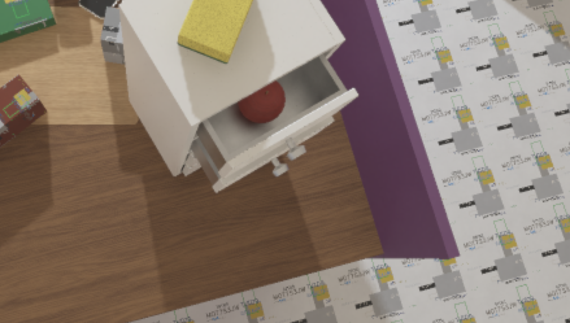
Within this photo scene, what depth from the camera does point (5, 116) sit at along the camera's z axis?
1.057m

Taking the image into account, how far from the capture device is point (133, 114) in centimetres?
121.4

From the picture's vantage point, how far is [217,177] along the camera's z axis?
0.897 m

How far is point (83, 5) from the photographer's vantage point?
1217 mm

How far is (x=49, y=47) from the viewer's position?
1.195 metres

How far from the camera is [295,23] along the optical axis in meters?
0.798

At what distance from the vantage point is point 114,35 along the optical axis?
1.102 meters

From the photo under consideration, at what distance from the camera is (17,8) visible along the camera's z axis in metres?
1.154

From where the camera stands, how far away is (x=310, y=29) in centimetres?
80.1
